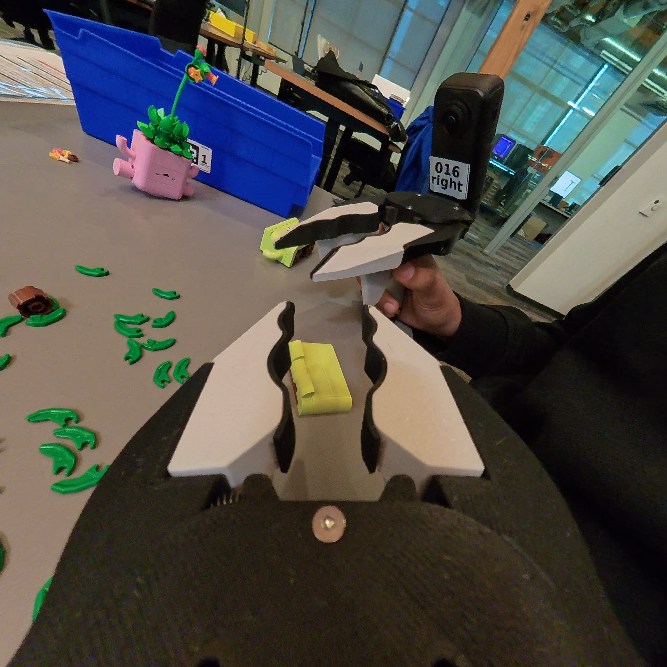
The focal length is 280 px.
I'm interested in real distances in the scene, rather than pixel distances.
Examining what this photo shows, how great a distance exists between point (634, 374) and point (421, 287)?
159 millimetres

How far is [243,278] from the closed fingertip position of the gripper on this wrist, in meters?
0.153

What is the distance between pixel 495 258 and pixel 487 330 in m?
3.988

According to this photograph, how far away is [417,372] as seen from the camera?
3.56 inches

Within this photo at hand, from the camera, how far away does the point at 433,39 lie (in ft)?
16.362

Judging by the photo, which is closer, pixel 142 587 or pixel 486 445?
pixel 142 587

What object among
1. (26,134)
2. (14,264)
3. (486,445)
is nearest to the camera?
(486,445)

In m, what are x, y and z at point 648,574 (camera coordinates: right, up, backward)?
(0.167, -0.128, -0.149)

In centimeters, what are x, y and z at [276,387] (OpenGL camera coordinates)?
(-1.7, -1.6, -8.4)

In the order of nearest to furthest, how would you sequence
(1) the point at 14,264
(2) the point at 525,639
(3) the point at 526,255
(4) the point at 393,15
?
(2) the point at 525,639, (1) the point at 14,264, (3) the point at 526,255, (4) the point at 393,15

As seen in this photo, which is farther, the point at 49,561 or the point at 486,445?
the point at 49,561

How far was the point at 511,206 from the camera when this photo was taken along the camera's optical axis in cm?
475.0

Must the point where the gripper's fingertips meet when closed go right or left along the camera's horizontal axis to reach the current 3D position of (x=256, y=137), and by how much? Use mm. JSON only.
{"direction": "left", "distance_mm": 92}

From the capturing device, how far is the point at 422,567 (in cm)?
4.5

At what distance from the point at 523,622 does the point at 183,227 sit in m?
0.349

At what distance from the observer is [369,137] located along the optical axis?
4.987 meters

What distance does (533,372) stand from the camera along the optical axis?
33.0 centimetres

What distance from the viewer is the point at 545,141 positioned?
4695 mm

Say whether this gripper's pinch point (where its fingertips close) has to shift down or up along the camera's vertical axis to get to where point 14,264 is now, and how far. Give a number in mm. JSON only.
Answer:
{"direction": "up", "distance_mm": 31}

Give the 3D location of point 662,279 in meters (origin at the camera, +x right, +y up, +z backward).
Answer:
(0.243, 0.040, -0.207)

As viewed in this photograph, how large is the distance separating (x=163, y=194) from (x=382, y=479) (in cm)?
35.3

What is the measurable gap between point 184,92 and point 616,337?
48.0cm

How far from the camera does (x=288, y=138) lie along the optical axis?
1.085 feet

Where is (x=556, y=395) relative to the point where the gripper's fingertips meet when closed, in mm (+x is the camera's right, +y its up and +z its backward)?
(185, -66, -80)

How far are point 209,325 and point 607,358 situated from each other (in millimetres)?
314

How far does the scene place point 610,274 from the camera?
244.2 centimetres
